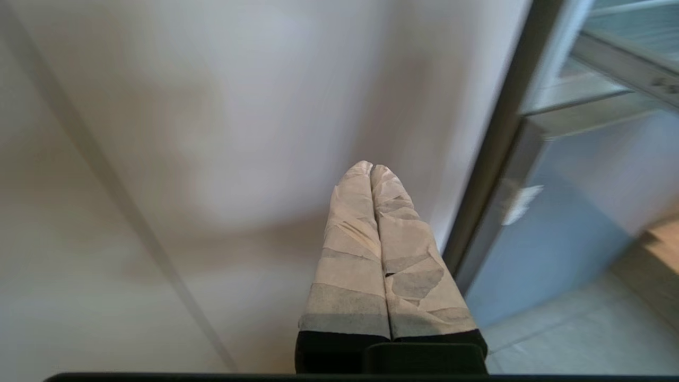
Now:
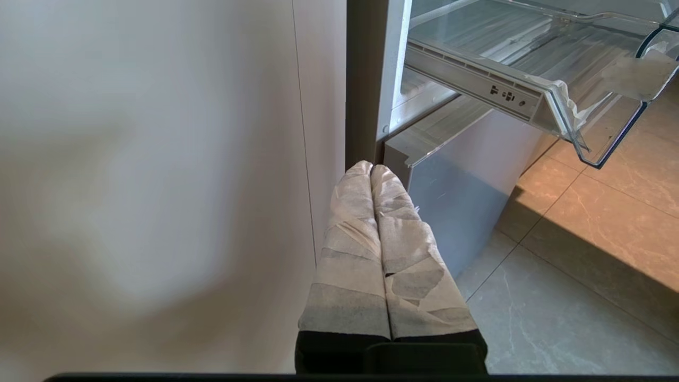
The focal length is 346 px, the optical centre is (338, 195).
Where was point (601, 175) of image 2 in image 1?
hidden
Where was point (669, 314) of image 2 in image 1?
out of view
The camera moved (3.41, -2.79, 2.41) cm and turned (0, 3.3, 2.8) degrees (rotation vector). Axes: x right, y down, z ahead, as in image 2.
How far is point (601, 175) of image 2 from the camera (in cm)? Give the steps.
In image 1: hidden, so can't triangulate
Depth ≈ 152.0 cm
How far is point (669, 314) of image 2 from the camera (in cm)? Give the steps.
In image 1: out of view, so can't triangulate
Depth ≈ 110.0 cm
